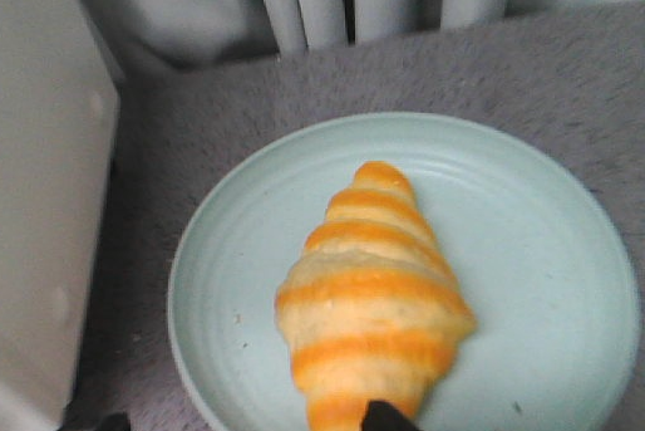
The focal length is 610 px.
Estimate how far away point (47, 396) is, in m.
0.246
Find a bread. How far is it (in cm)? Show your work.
Pixel: (375, 312)
Edge pixels: (291, 269), (437, 382)
Span in pixels = sqrt((437 - 291)**2 + (382 - 269)**2) = 185 px
Physical span ~ 8.0 cm
Distance = focal length * physical span / span in pixels = 610 * 8.0 / 185 = 26.4 cm
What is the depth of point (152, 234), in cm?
34.8
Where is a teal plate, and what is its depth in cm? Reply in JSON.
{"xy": [218, 312], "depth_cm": 30.4}
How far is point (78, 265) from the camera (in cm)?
28.1
